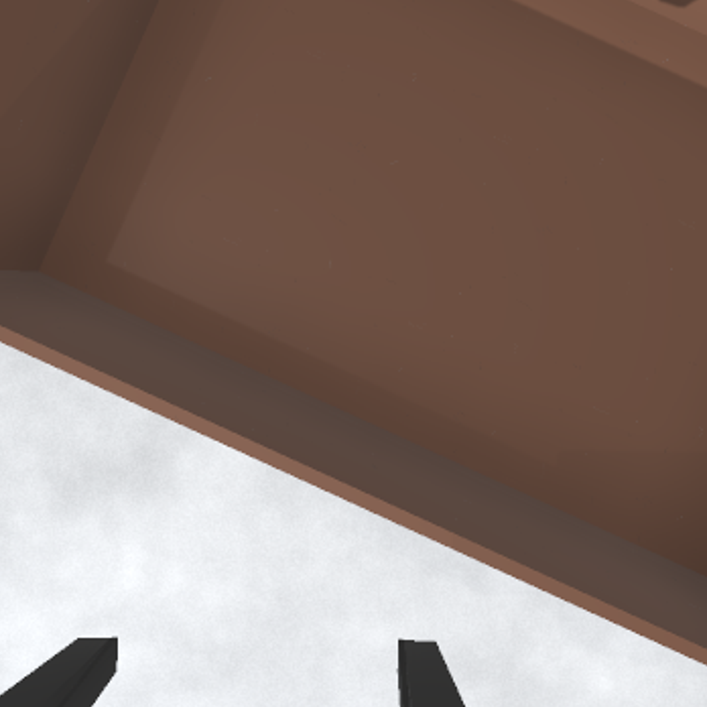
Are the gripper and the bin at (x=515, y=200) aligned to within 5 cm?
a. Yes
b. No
b

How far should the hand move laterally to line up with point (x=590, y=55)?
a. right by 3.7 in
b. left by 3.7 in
a

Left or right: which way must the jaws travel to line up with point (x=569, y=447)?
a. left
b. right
b

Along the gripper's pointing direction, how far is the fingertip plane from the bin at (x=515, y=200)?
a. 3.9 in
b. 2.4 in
a

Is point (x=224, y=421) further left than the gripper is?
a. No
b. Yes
b

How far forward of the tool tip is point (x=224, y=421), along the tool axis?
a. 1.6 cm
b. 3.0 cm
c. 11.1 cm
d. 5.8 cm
b

